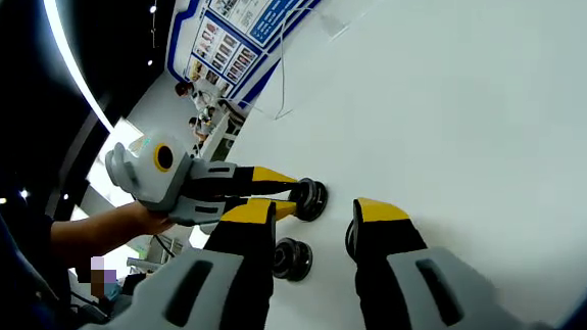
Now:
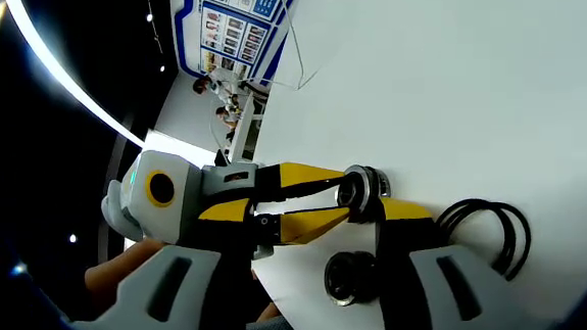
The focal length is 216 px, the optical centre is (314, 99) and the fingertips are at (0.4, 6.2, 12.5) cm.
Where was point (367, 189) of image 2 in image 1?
[310, 195]
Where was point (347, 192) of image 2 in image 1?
[296, 195]
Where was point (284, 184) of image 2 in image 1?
[254, 179]
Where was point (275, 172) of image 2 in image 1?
[250, 170]
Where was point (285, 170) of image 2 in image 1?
[257, 170]
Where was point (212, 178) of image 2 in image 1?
[199, 167]
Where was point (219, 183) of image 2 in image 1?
[205, 172]
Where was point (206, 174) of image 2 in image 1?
[195, 163]
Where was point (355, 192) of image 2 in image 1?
[302, 196]
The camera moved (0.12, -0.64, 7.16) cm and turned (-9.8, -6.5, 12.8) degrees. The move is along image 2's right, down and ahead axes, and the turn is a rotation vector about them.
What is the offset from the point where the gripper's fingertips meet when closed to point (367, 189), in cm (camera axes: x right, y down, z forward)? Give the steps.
Match in image 1: (310, 195)
Lens distortion: small
Without the rotation = (310, 195) rotated by (9.8, 6.5, -12.8) degrees = (350, 150)
Parallax in y = 150 - 189 = -39 px
Pixels from centre = 150 - 99 = 51 px
Depth = (focal length · move down - pixels from centre · move ahead) / parallax = (216 · (-0.64) - 51 · 7.16) / (-39) = (-138.24 - 365.16) / (-39) = -503.4 / (-39) = 12.9 cm
Right of the camera ≈ 3.5 cm
Down from the camera ≈ 5.8 cm
Offset = (right, down, depth) - fingertips = (3.5, 5.8, 12.9) - (0.4, 6.2, 12.5) = (3.1, -0.4, 0.4) cm
Between the fingers? maybe
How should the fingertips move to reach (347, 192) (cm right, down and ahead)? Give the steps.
Match in image 1: (296, 195)
Lens distortion: small
Without the rotation = (296, 195) rotated by (9.8, 6.5, -12.8) degrees = (337, 153)
Parallax in y = 153 - 192 = -39 px
Pixels from centre = 153 - 99 = 54 px
Depth = (focal length · move down - pixels from centre · move ahead) / parallax = (216 · (-0.64) - 54 · 7.16) / (-39) = (-138.24 - 386.64) / (-39) = -524.88 / (-39) = 13.5 cm
Right of the camera ≈ 2.2 cm
Down from the camera ≈ 6.2 cm
Offset = (right, down, depth) - fingertips = (2.2, 6.2, 13.5) - (0.4, 6.2, 12.5) = (1.8, 0.0, 1.0) cm
Between the fingers? maybe
